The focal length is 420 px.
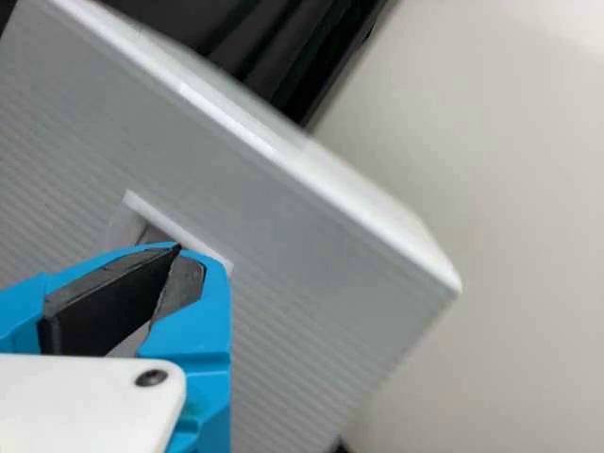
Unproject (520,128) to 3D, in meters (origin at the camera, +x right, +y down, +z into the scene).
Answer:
(0.235, -0.104, 0.460)

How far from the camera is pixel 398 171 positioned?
51.6 centimetres

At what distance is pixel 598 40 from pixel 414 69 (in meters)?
0.186

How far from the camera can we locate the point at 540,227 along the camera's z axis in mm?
447

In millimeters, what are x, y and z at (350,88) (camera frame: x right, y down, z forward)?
(63, -178, 550)

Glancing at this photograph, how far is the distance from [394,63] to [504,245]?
9.99 inches

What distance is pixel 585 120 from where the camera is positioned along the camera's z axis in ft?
1.423

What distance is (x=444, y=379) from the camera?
1.608 feet

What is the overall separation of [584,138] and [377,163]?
0.216m

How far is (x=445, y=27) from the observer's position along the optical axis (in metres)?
0.499

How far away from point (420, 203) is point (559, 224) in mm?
141

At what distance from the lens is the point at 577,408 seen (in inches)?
16.64

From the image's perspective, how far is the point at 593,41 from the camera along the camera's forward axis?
0.433m

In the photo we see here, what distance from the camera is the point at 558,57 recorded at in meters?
0.448

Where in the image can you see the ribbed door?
(293, 284)
